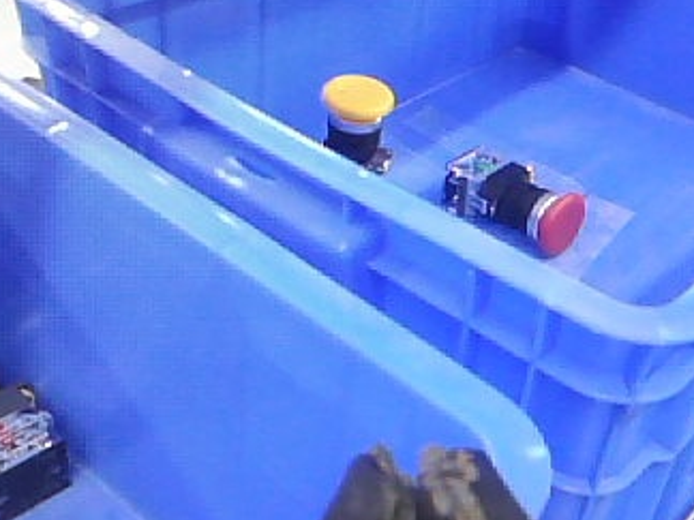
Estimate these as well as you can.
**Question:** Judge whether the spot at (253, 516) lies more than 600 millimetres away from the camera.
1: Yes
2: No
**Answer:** 2

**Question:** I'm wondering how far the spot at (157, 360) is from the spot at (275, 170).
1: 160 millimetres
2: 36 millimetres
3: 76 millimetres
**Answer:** 3

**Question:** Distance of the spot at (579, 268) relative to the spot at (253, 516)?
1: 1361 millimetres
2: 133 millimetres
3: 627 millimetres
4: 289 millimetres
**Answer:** 4

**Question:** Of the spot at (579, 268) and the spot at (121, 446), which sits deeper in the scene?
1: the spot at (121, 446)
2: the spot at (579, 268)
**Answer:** 2

